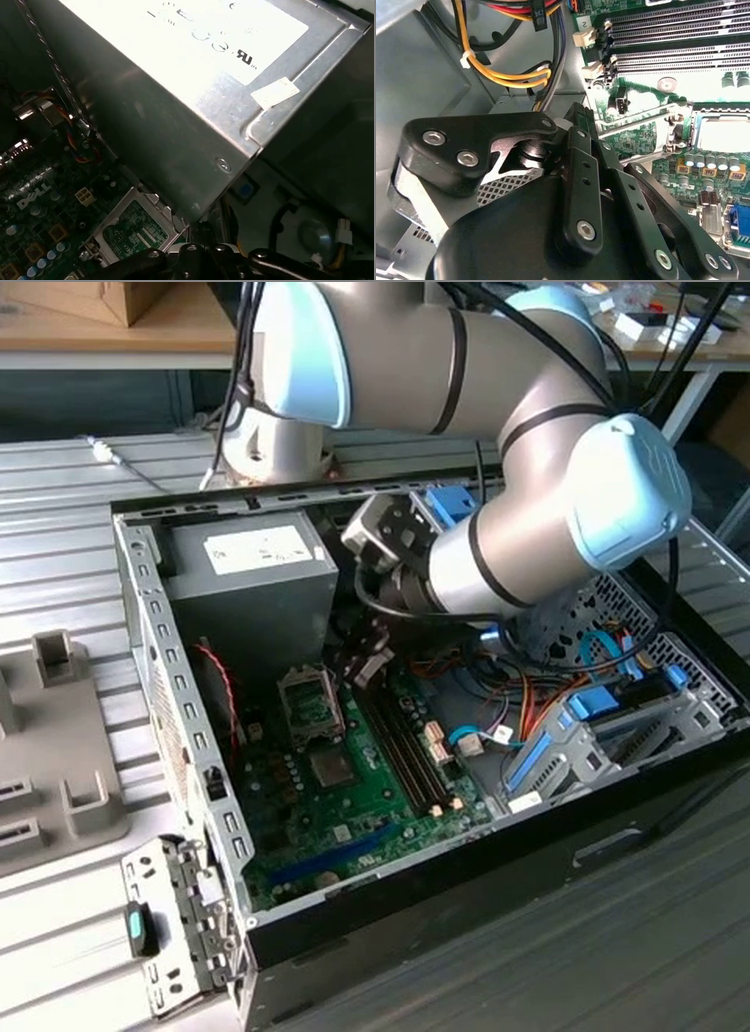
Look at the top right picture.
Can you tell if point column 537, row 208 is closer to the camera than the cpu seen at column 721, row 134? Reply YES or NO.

YES.

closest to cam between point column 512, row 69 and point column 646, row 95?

Point column 646, row 95 is the nearer one.

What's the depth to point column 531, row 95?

I'd say 205 millimetres.

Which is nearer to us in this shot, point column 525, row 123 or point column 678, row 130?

The nearer one is point column 525, row 123.

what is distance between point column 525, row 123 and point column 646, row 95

Around 91 millimetres, point to point.

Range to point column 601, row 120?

I'd estimate 188 millimetres.

